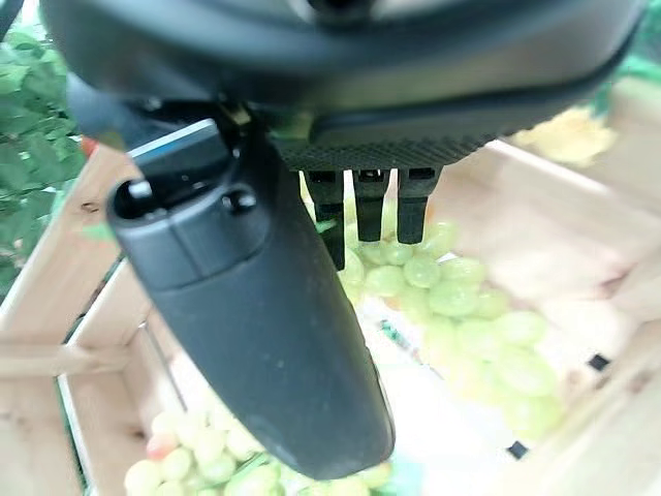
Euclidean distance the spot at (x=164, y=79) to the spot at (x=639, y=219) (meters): 0.236
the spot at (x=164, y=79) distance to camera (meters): 0.045
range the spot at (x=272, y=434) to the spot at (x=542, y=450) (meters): 0.170
